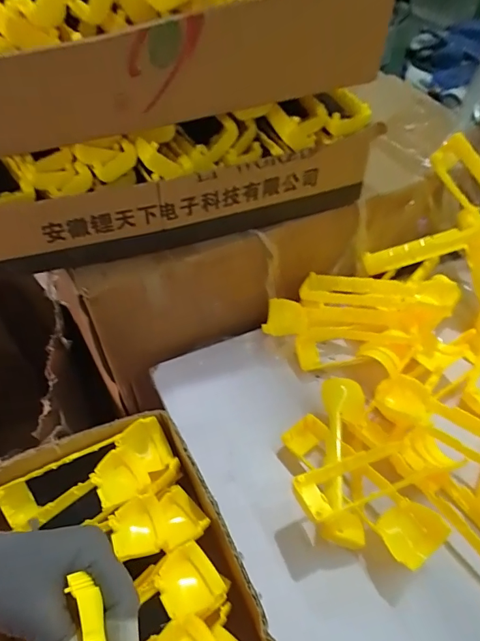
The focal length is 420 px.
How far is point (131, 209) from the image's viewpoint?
40.7 cm

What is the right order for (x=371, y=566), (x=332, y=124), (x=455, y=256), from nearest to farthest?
1. (x=371, y=566)
2. (x=332, y=124)
3. (x=455, y=256)

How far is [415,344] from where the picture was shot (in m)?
0.46

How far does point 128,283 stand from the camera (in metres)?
0.43

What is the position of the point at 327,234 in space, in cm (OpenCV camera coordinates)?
(10.0, -9.1, 52.0)

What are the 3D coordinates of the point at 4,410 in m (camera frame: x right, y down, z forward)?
(-0.683, 0.270, 1.165)

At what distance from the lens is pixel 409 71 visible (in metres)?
0.81

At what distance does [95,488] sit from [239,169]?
1.072 ft

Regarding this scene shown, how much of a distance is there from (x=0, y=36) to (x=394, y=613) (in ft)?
1.77

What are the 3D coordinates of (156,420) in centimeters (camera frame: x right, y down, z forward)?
(-8.2, 10.1, 39.7)

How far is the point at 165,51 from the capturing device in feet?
1.17

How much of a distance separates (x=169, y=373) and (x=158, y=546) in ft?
0.71

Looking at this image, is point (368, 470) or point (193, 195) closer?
point (368, 470)

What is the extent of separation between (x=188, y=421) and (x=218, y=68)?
1.025 feet

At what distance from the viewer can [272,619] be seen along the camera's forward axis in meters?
0.31

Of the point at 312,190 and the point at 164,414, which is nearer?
the point at 164,414

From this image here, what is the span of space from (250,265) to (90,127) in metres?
0.19

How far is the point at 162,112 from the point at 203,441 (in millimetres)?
299

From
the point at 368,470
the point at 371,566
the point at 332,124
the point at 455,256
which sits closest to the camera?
the point at 371,566

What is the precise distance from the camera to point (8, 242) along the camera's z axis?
379mm

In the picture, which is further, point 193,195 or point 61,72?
point 193,195

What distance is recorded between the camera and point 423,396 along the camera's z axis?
416 millimetres

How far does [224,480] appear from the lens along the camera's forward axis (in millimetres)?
391
